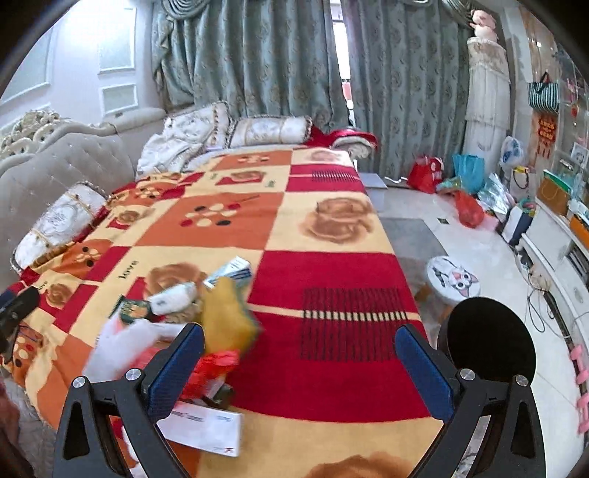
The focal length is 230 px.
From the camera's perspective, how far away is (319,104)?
4.963ft

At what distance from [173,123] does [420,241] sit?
2.221 m

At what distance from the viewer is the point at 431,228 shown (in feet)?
4.338

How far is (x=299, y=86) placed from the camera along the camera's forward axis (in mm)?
1421

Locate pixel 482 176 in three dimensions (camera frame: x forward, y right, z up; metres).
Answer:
(1.415, 1.658, 0.762)

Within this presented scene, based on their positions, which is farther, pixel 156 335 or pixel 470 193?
pixel 470 193

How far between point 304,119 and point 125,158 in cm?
138.3

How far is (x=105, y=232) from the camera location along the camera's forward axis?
685 millimetres

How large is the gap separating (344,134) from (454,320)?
50.54 inches

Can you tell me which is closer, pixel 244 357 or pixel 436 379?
pixel 436 379

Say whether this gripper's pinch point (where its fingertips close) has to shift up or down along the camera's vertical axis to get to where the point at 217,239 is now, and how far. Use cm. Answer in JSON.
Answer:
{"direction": "up", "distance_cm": 7.9}

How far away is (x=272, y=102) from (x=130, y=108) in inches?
51.22

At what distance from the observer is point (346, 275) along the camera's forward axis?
333 mm

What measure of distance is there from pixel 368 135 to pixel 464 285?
1008mm

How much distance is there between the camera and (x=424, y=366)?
2.93 inches

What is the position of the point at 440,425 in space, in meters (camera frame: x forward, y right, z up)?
(0.153, 0.150, -0.170)

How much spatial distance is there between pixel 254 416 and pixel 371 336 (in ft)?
0.526

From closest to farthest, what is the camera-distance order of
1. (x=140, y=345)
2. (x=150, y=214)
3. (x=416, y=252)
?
(x=140, y=345)
(x=150, y=214)
(x=416, y=252)

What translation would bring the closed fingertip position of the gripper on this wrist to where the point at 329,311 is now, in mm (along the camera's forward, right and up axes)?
(156, 41, -27)

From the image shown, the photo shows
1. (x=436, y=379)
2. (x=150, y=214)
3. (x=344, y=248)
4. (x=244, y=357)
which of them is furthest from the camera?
(x=150, y=214)

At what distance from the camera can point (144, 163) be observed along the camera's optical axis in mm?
1266

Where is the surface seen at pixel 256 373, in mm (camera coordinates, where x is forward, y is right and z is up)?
(222, -43, -120)

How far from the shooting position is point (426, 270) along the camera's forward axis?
0.801 meters

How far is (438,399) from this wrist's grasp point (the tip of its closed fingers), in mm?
87

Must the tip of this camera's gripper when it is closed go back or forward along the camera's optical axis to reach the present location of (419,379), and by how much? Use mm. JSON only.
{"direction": "back", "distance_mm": 53}

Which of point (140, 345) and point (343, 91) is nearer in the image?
point (140, 345)

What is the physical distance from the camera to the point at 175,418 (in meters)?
0.144
